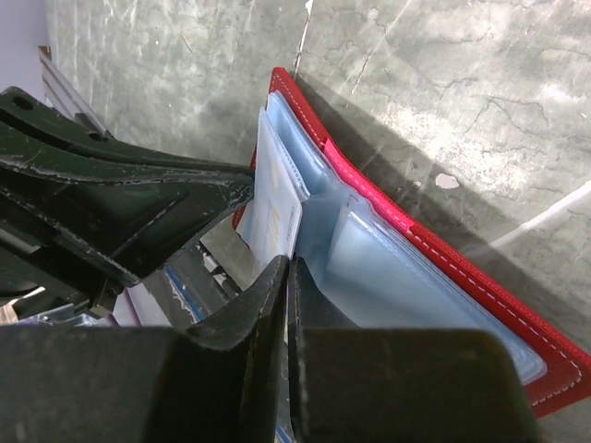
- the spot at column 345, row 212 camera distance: 12.8 centimetres
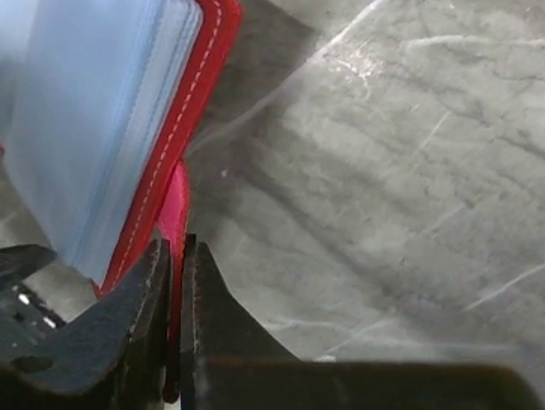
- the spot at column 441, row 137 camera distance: 15.2 centimetres
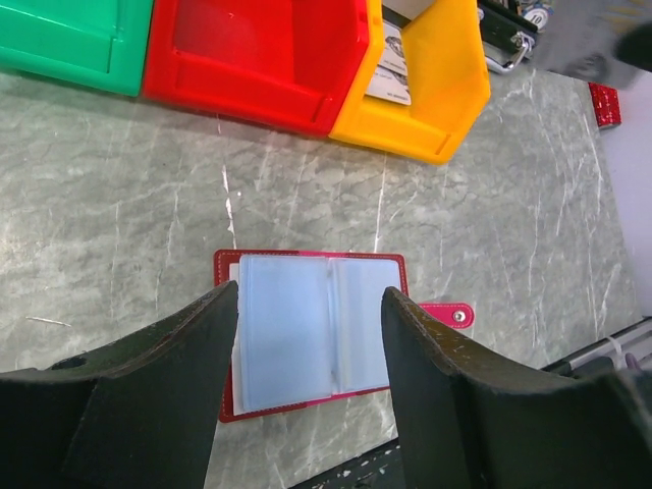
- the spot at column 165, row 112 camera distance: 24.8 centimetres
